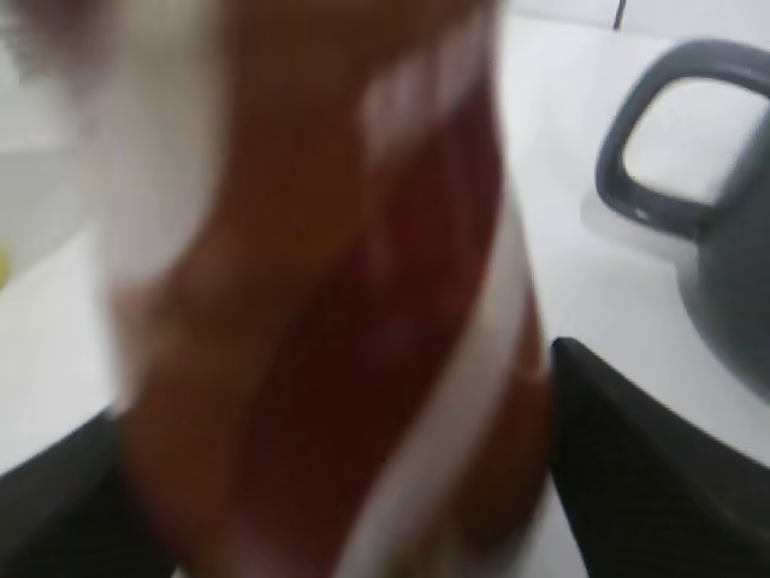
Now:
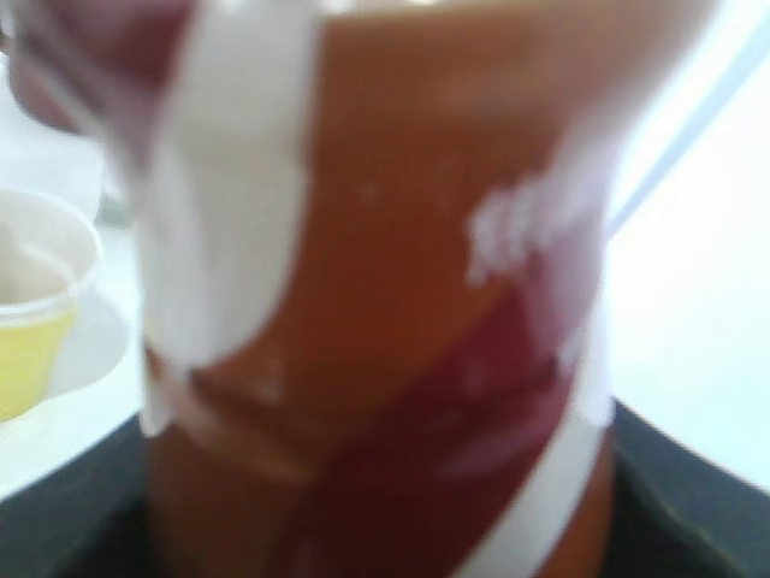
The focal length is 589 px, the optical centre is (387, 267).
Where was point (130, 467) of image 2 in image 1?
on the gripper
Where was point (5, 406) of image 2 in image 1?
out of view
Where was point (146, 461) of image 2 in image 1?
on the gripper
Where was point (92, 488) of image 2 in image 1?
on the gripper
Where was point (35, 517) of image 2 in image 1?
on the gripper
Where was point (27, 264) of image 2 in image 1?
out of view
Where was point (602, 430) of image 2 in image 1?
on the gripper
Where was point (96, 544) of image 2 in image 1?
on the gripper
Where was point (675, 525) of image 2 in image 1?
on the gripper
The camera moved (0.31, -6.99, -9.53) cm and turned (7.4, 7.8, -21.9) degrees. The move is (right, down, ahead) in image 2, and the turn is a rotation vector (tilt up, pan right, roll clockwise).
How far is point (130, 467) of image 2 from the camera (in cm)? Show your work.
In image 1: it moves with the camera, so can't triangulate
Depth by eye ≈ 7.8 cm
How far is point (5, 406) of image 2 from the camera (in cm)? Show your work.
In image 1: out of view, so can't triangulate
Depth by eye ≈ 20.8 cm
